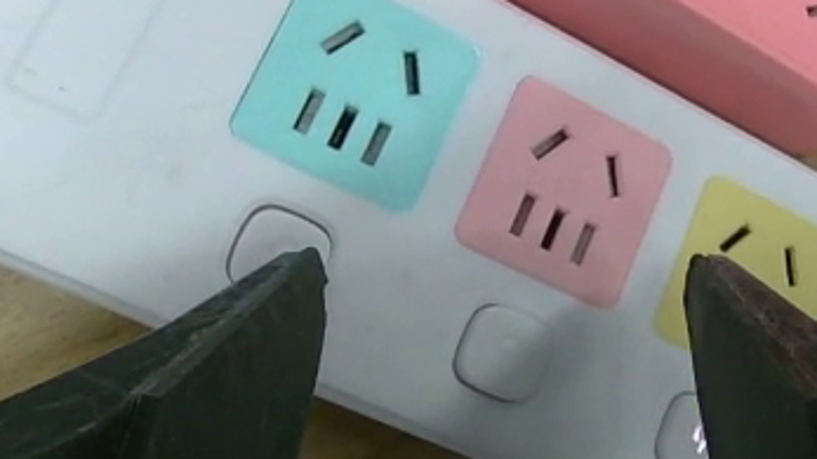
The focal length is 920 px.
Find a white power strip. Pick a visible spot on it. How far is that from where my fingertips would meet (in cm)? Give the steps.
Where the fingertips would meet: at (502, 271), depth ≈ 14.9 cm
White power strip: at (194, 76), depth ≈ 14.9 cm
Forward = object depth - fingertip depth = 14.9 - 14.9 = 0.0 cm
Right of the fingertips ≈ -5.0 cm
Down from the fingertips ≈ -3.2 cm
Distance = √(forward² + right² + down²) = √(0.0² + (-5.0)² + (-3.2)²) = 5.9 cm
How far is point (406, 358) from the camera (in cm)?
15.5
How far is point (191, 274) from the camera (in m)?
0.15
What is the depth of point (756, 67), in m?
0.18
